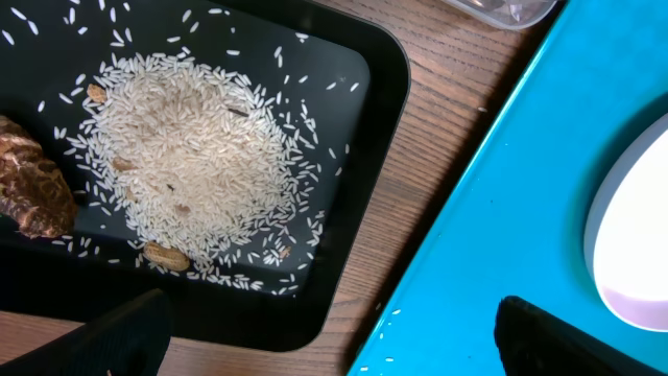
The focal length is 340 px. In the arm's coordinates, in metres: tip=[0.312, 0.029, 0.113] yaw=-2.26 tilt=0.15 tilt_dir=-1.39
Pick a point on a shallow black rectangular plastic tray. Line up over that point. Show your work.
Shallow black rectangular plastic tray: pixel (64, 286)
Spot straight below the gripper: (314, 180)
Gap right in the picture ~ -0.150 m
Gap up in the picture ~ -0.059 m
Picture right, in the arm's axes = (cos(yaw), sin(yaw)) = (cos(-2.26), sin(-2.26)) = (-0.636, -0.772)
Picture up, in the arm's axes = (-sin(yaw), cos(yaw)) = (0.772, -0.636)
Move = gap right * picture right + gap up * picture up = -0.150 * (-0.636, -0.772) + (-0.059) * (0.772, -0.636) = (0.050, 0.153) m
New position = tip + move = (0.312, 0.029) + (0.050, 0.153) = (0.362, 0.182) m
Distance to move = sqrt(0.050**2 + 0.153**2) = 0.161 m
Lined up already (within 0.02 m)? 0.161 >= 0.02, so no
